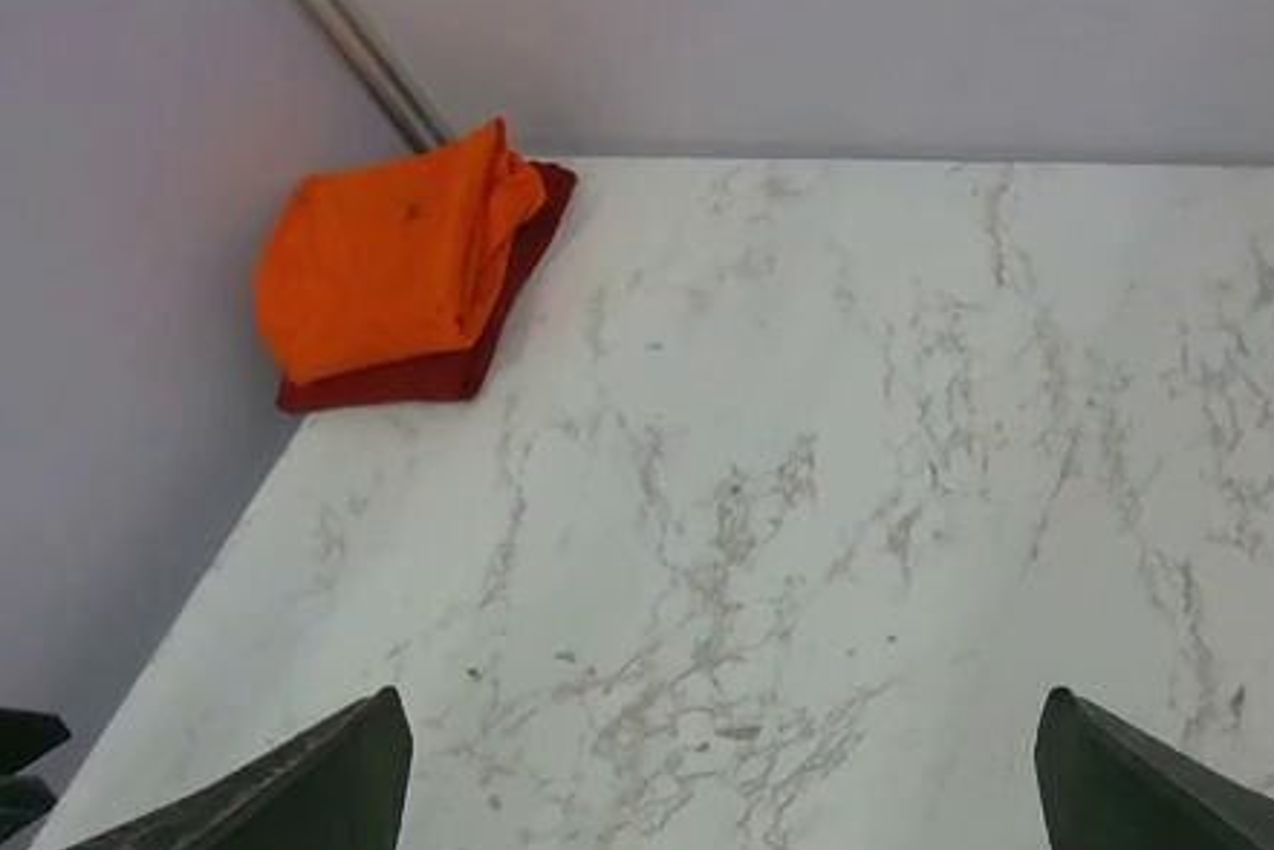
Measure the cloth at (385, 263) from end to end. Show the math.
Physical size: about 20.6 cm
Opposite edges: (258, 303), (523, 220)
Size in pixels = sqrt((523 - 258)^2 + (303 - 220)^2) = 278 px
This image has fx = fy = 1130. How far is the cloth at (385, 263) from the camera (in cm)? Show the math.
Distance from the camera = focal length * physical size / size in pixels = 1130 * 20.6 / 278 = 83.7 cm
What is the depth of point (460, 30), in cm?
84.4
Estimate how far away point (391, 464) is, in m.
0.81
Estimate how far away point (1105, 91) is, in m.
0.64
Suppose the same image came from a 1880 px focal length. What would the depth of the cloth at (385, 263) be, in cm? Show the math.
Distance from the camera = focal length * physical size / size in pixels = 1880 * 20.6 / 278 = 139.3 cm
